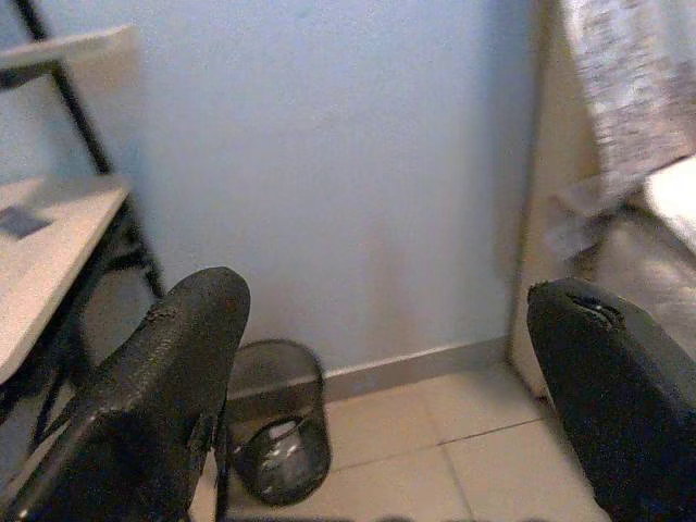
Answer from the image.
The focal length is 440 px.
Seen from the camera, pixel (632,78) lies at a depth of 54.1 centimetres.
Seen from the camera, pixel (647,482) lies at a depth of 6.5 centimetres.
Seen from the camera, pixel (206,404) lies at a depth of 7.5 centimetres.
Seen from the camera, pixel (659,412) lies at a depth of 6.2 centimetres.
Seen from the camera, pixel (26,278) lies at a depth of 42.8 centimetres.
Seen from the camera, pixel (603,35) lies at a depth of 52.1 centimetres.
